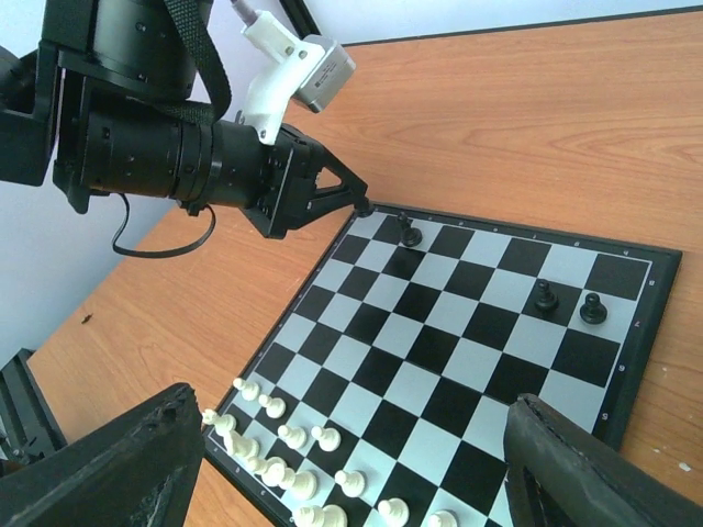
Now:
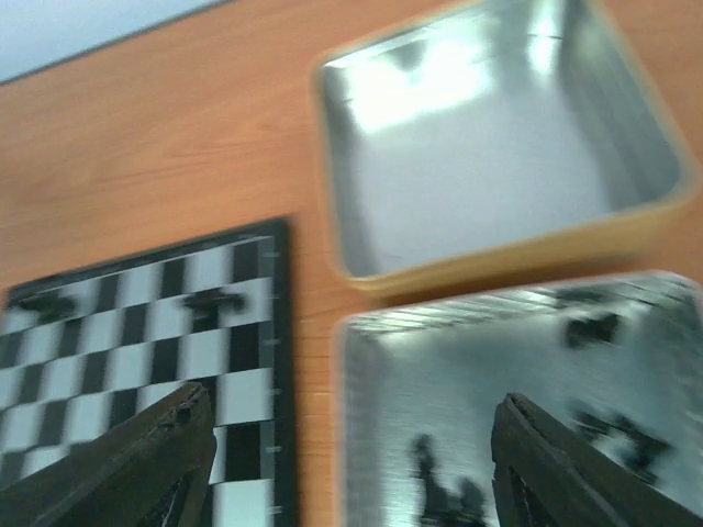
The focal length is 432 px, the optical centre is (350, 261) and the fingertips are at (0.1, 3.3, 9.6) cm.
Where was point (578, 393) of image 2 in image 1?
out of view
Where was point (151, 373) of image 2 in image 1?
[475, 331]
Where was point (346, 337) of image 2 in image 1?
out of view
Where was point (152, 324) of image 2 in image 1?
[489, 288]
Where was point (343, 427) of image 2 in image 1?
out of view
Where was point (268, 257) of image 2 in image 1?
[641, 282]
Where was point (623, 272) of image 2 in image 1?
out of view
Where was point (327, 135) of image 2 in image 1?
out of view
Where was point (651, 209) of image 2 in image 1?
out of view
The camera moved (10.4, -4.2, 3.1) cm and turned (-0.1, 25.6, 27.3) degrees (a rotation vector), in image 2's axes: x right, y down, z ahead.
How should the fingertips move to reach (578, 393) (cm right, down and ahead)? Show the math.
Match in image 1: out of view, so can't triangulate
Estimated depth: about 22.6 cm
Right of the camera: about 12.1 cm
Down from the camera: about 7.0 cm
From the fingertips = (right, down, depth) - fingertips = (12.1, 7.0, 22.6) - (0.1, 3.3, 9.6) = (12.0, 3.7, 13.0) cm
Would the fingertips close on that exact spot? no
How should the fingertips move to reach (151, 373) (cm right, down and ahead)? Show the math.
Match in image 1: (475, 331)
Lens distortion: small
With the camera's turn undone = (475, 331) rotated by (0.1, -25.6, -27.3) degrees = (302, 310)
Parallax in x = 302 - 151 = 151 px
Pixels from centre = 302 - 350 = -48 px
Depth = (focal length * move right - pixels from centre * move ahead) / parallax = (432 * 10.4 - (-48) * 3.1) / 151 = (4492.8 - (-148.8)) / 151 = 4641.6 / 151 = 30.7 cm
Right of the camera: about -14.4 cm
Down from the camera: about 8.1 cm
From the fingertips = (right, down, depth) - fingertips = (-14.4, 8.1, 30.7) - (0.1, 3.3, 9.6) = (-14.5, 4.8, 21.1) cm
Would the fingertips close on that exact spot? no
